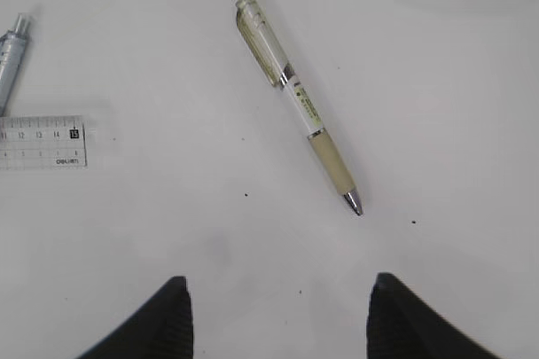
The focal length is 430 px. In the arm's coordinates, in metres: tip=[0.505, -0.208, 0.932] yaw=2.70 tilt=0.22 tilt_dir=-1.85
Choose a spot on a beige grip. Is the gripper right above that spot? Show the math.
Beige grip: pixel (322, 144)
Where the gripper would land: (282, 190)
Offset right in the image ≈ 0.023 m
Offset up in the image ≈ 0.028 m
Image right, in the arm's axes = (cos(yaw), sin(yaw)) = (cos(2.70), sin(2.70)) = (-0.904, 0.427)
Image up, in the arm's axes = (-sin(yaw), cos(yaw)) = (-0.427, -0.904)
Move = offset right × image right + offset up × image up = 0.023 × (-0.904, 0.427) + 0.028 × (-0.427, -0.904) = (-0.033, -0.015) m
Target = tip + move = (0.505, -0.208) + (-0.033, -0.015) = (0.472, -0.223) m
Length of the move = √((-0.033)² + (-0.015)²) = 0.036 m
Lined up (within 0.02 m)? 0.036 ≥ 0.02, so no
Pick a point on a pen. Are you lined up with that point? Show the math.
Pen: pixel (257, 33)
Where the gripper would land: (282, 190)
Offset right in the image ≈ -0.012 m
Offset up in the image ≈ 0.087 m
Image right, in the arm's axes = (cos(yaw), sin(yaw)) = (cos(2.70), sin(2.70)) = (-0.904, 0.427)
Image up, in the arm's axes = (-sin(yaw), cos(yaw)) = (-0.427, -0.904)
Move = offset right × image right + offset up × image up = -0.012 × (-0.904, 0.427) + 0.087 × (-0.427, -0.904) = (-0.026, -0.084) m
Target = tip + move = (0.505, -0.208) + (-0.026, -0.084) = (0.479, -0.292) m
Length of the move = √((-0.026)² + (-0.084)²) = 0.088 m
Lined up (within 0.02 m)? 0.088 ≥ 0.02, so no
